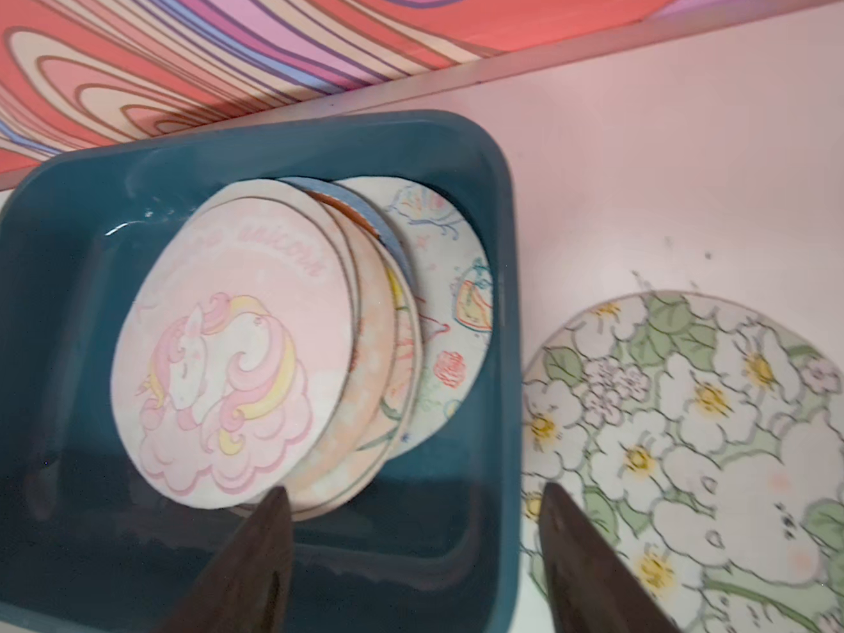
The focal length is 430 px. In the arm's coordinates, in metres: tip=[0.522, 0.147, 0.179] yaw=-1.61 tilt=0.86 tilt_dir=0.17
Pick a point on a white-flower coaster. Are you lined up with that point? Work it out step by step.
White-flower coaster: at (716, 452)
Going straight down, the gripper lands at: (488, 470)
Gap right in the picture ≈ 0.116 m
Gap up in the picture ≈ 0.010 m
Picture right, in the arm's axes = (cos(yaw), sin(yaw)) = (cos(-1.61), sin(-1.61)) = (-0.039, -0.999)
Picture up, in the arm's axes = (-sin(yaw), cos(yaw)) = (0.999, -0.039)
Move = gap right × picture right + gap up × picture up = 0.116 × (-0.039, -0.999) + 0.010 × (0.999, -0.039) = (0.005, -0.116) m
New position = tip + move = (0.522, 0.147) + (0.005, -0.116) = (0.527, 0.031) m
Length of the move = √(0.005² + (-0.116)²) = 0.116 m
Lined up (within 0.02 m)? 0.116 ≥ 0.02, so no
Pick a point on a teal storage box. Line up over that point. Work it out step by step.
Teal storage box: at (25, 252)
Going straight down, the gripper lands at: (488, 470)
Gap right in the picture ≈ -0.316 m
Gap up in the picture ≈ 0.128 m
Picture right, in the arm's axes = (cos(yaw), sin(yaw)) = (cos(-1.61), sin(-1.61)) = (-0.039, -0.999)
Picture up, in the arm's axes = (-sin(yaw), cos(yaw)) = (0.999, -0.039)
Move = gap right × picture right + gap up × picture up = -0.316 × (-0.039, -0.999) + 0.128 × (0.999, -0.039) = (0.140, 0.311) m
New position = tip + move = (0.522, 0.147) + (0.140, 0.311) = (0.662, 0.458) m
Length of the move = √(0.140² + 0.311²) = 0.341 m
Lined up before moving (within 0.02 m)? 0.341 ≥ 0.02, so no
